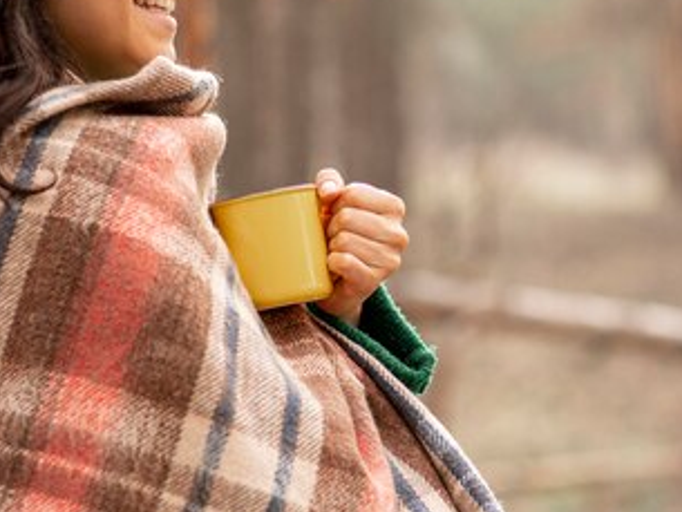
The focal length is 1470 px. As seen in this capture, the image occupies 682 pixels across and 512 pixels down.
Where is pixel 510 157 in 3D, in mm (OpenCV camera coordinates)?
(4417, -2555, 37947)

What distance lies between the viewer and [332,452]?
6.17 feet

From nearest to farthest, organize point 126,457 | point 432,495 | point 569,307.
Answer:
point 126,457 → point 432,495 → point 569,307

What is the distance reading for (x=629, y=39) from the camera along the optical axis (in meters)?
35.2

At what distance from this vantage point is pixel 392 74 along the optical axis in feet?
74.2

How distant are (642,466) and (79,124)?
8226 mm

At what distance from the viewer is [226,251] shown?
6.27ft

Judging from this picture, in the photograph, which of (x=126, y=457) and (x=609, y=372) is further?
(x=609, y=372)

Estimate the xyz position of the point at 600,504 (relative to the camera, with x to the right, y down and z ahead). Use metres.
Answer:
(1.66, 1.58, 9.41)

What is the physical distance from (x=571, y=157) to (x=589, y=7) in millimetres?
29276

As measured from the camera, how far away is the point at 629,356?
13581 millimetres

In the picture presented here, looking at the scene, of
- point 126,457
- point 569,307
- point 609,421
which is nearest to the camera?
point 126,457

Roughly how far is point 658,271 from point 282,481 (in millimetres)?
18412

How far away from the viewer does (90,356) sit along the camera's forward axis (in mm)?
1762

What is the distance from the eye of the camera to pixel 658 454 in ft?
32.0

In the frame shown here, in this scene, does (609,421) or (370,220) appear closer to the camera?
(370,220)

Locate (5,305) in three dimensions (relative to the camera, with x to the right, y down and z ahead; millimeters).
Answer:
(-401, 58, 1777)

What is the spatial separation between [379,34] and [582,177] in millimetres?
25738

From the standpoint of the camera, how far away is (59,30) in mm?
2088

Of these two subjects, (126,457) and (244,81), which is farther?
(244,81)

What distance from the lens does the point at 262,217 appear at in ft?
6.82

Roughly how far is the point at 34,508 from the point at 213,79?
659 millimetres

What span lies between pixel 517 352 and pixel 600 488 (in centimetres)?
516
